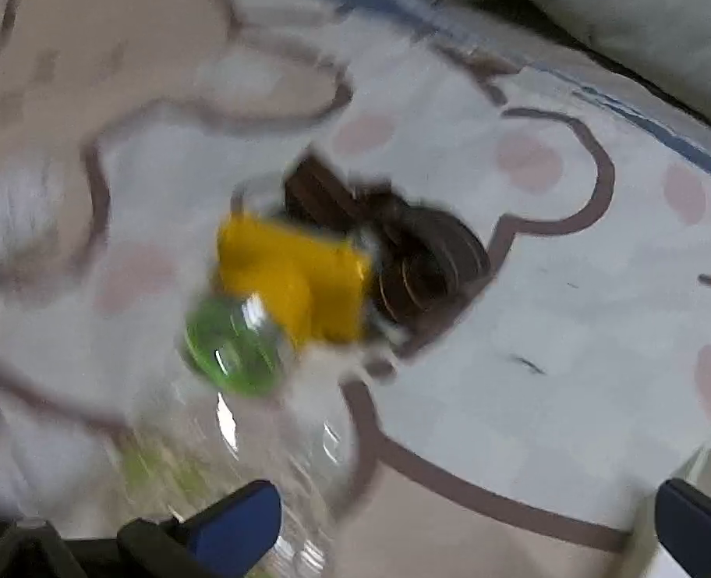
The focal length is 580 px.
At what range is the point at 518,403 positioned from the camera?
0.244 meters

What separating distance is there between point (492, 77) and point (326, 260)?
0.222 m

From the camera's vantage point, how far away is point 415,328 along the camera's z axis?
0.881 feet

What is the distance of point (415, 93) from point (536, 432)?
0.808ft

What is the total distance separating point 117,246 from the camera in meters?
0.288

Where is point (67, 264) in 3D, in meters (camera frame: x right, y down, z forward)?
(-0.151, -0.015, 0.277)

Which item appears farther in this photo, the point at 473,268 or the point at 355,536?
the point at 473,268

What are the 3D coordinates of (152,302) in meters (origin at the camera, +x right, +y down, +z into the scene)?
(-0.097, 0.005, 0.265)

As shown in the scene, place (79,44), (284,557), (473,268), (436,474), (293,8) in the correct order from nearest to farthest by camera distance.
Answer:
(284,557), (436,474), (473,268), (79,44), (293,8)

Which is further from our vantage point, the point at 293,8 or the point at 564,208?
the point at 293,8

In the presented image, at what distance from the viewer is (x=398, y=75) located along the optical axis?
15.50 inches

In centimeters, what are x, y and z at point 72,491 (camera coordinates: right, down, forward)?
(-11.5, 7.4, 20.0)

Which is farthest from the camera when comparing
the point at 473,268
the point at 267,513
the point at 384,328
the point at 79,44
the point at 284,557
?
the point at 79,44

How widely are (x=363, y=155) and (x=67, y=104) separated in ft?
0.707

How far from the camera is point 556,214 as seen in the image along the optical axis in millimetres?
313

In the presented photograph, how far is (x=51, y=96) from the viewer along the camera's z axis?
1.184ft

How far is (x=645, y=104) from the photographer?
46.1 cm

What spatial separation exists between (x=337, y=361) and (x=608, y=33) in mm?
427

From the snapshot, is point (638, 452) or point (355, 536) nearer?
point (355, 536)

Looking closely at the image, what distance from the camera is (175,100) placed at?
14.76 inches

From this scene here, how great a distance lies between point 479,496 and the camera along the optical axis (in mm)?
214

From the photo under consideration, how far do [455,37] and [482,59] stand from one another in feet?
0.144

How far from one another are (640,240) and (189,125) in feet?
0.941
